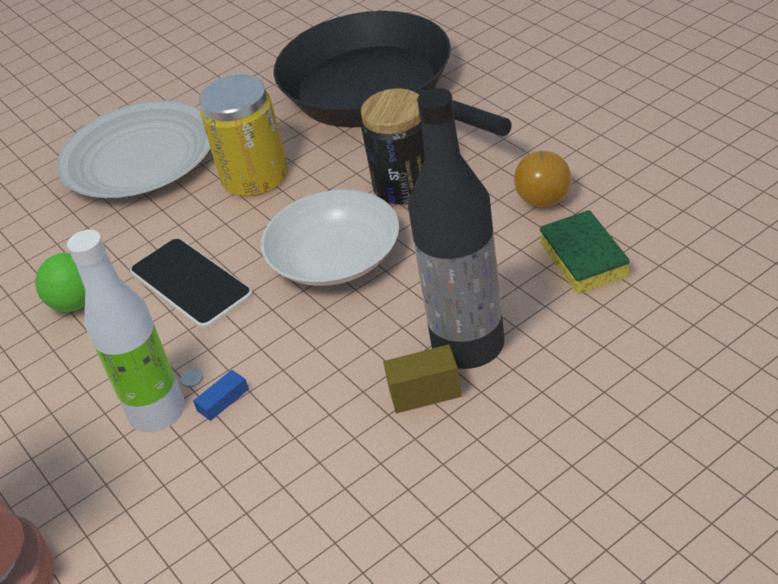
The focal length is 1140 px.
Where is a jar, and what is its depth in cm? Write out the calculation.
Location: (393, 143)
Edge pixels: (387, 90), (399, 204)
Size in pixels = sqrt((399 - 387)^2 + (204 - 90)^2) = 115 px
Physical size ≈ 13.3 cm
Distance from the camera = focal length * physical size / size in pixels = 1140 * 13.3 / 115 = 131.8 cm
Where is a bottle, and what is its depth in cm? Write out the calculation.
Location: (125, 339)
Edge pixels: (92, 342), (150, 317)
Size in pixels = sqrt((150 - 92)^2 + (342 - 317)^2) = 63 px
Physical size ≈ 5.8 cm
Distance from the camera = focal length * physical size / size in pixels = 1140 * 5.8 / 63 = 105.0 cm
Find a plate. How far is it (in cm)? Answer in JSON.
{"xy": [134, 149], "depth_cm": 151.3}
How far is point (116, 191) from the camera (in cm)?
144.0
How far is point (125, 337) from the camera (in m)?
1.058
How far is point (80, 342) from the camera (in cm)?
126.0
